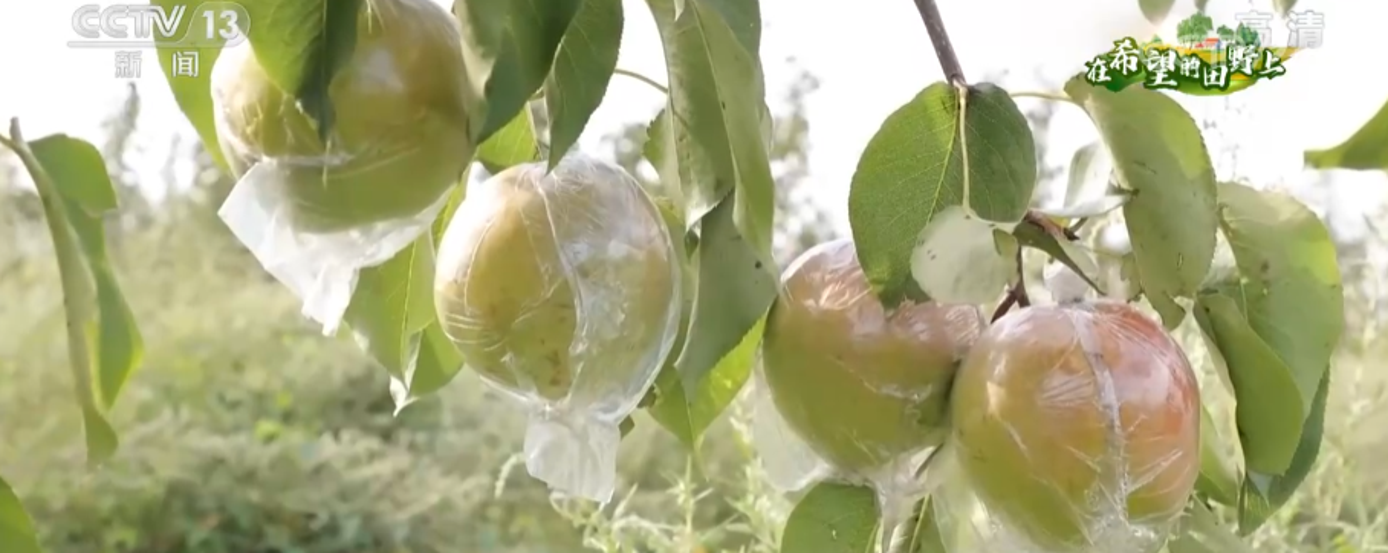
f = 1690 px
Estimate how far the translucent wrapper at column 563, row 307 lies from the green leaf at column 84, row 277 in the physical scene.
168 mm
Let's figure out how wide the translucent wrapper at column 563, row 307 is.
81 mm
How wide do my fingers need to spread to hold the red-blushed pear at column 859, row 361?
76 mm
